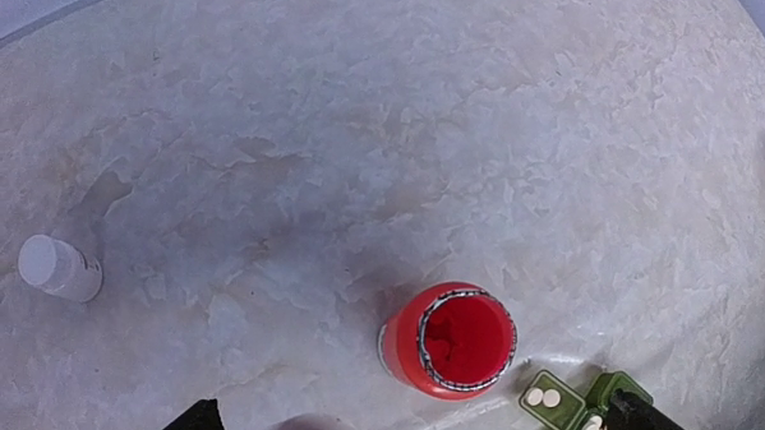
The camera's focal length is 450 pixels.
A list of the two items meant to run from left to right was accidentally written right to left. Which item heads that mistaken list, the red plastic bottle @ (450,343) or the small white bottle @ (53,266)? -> the red plastic bottle
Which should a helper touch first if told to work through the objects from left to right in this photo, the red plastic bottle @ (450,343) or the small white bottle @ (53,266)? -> the small white bottle
